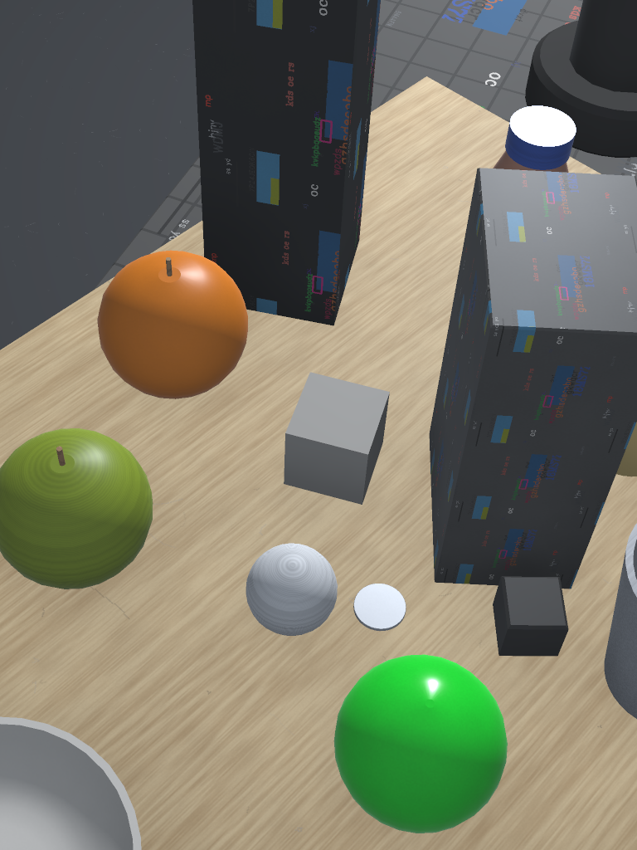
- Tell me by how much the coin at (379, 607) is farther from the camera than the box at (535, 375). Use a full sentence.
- Behind the box at (535, 375), at a greater camera distance, sits the coin at (379, 607), by 10.1 cm.
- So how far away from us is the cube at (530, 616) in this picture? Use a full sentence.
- The camera is separated from the cube at (530, 616) by 50.6 cm.
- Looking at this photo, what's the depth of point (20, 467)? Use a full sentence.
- From the viewpoint of this photo, point (20, 467) is 50.0 cm away.
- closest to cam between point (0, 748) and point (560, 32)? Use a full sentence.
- In the depth comparison of point (0, 748) and point (560, 32), the closer one is point (0, 748).
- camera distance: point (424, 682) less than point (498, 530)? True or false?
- true
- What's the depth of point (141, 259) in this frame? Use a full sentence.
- Along the camera's viewing axis, point (141, 259) is 58.1 cm out.
